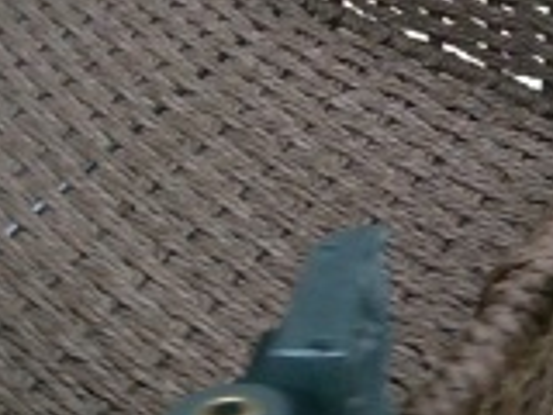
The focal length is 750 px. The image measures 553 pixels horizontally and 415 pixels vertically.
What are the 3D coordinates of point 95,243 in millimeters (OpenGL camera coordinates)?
(-55, -12, -251)

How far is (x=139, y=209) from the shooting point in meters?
0.258

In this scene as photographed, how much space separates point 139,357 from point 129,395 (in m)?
0.012

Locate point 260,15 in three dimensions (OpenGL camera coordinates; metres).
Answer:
(-0.005, 0.077, -0.314)

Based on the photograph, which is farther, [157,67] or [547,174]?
[157,67]

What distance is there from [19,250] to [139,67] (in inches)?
3.56

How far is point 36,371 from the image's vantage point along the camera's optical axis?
0.221 metres

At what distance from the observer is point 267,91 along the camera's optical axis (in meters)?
0.287

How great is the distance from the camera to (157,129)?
0.282 meters

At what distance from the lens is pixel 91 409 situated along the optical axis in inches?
8.21

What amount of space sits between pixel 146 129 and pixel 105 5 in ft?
0.264

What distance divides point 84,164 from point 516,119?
0.151 m

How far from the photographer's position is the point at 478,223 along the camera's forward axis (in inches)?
9.06

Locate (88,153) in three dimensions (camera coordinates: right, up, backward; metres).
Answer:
(-0.063, 0.018, -0.279)

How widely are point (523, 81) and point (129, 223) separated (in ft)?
0.465

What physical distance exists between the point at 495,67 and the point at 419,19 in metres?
0.034

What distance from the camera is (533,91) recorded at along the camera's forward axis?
255 mm

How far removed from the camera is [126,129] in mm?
285

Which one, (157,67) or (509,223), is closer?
(509,223)

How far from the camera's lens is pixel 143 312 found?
8.99 inches
